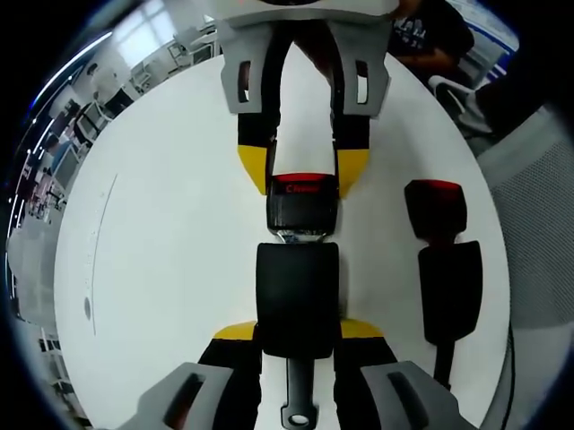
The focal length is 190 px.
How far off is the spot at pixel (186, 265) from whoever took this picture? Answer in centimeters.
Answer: Around 14.7 cm
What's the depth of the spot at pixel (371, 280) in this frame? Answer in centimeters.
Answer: Around 12.7 cm
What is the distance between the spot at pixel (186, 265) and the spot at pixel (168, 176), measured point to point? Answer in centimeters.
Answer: Around 11.8 cm
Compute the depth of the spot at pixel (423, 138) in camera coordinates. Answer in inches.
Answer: Around 6.3 in
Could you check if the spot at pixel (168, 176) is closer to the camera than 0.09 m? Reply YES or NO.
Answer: NO
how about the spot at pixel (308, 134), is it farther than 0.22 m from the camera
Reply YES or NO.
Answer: NO
